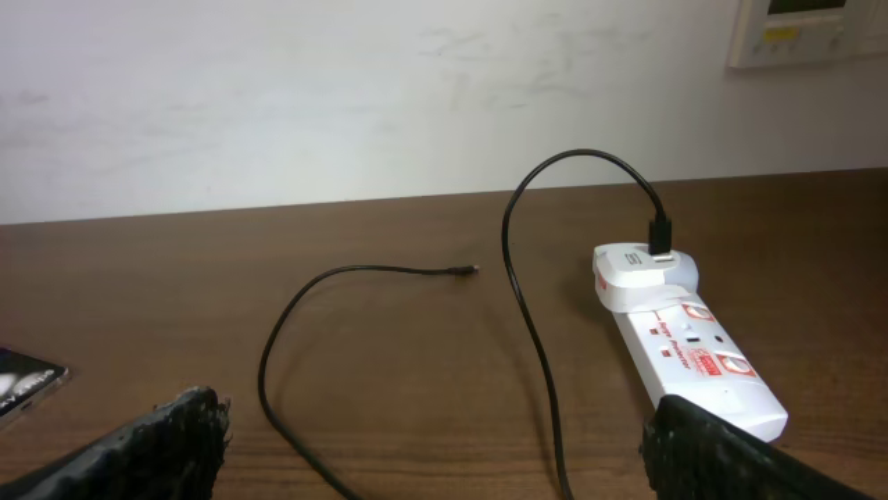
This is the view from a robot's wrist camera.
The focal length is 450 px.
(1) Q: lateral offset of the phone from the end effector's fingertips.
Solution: 33.2 cm left
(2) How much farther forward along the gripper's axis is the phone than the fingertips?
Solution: about 21.2 cm
